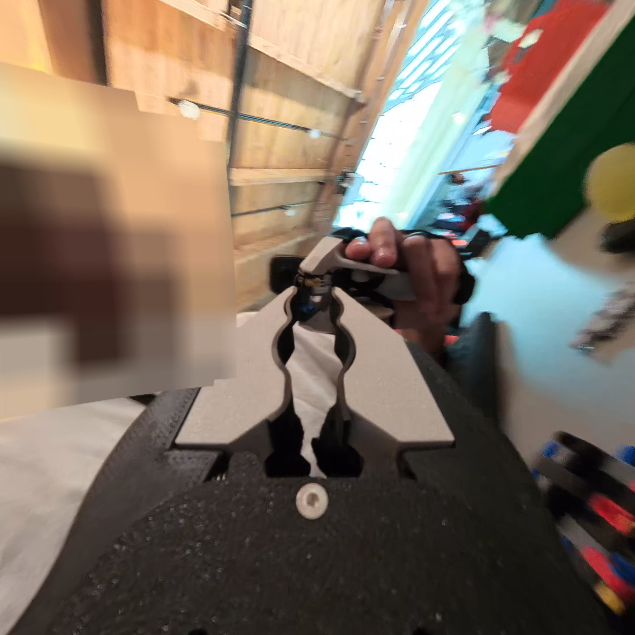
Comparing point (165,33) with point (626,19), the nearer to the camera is point (626,19).
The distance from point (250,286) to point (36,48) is 11.7 feet.
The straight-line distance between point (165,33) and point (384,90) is 12.0 feet.
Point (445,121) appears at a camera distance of 16.2 feet.
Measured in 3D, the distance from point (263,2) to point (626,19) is 11.7 feet.
